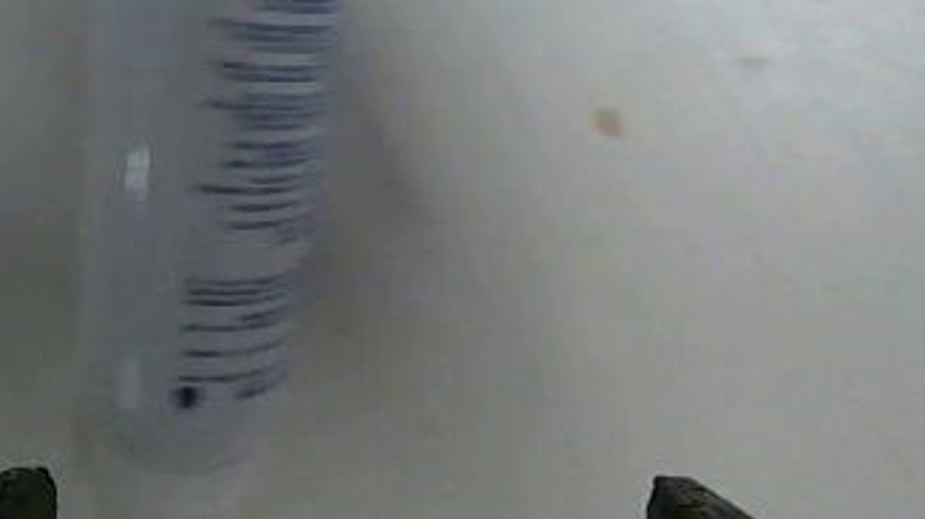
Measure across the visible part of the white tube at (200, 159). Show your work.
Actual span: about 5.2 cm
Edges: (85, 147), (330, 174)
Span in the image = sqrt((330 - 85)^2 + (174 - 147)^2) = 246 px
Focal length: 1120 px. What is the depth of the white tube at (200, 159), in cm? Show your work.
Distance from the camera = focal length * actual span / span in the image = 1120 * 5.2 / 246 = 23.7 cm
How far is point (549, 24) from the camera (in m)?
0.218
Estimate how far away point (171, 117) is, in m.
0.226
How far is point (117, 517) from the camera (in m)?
0.264
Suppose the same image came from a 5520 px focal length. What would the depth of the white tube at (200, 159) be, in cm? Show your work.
Distance from the camera = focal length * actual span / span in the image = 5520 * 5.2 / 246 = 116.7 cm
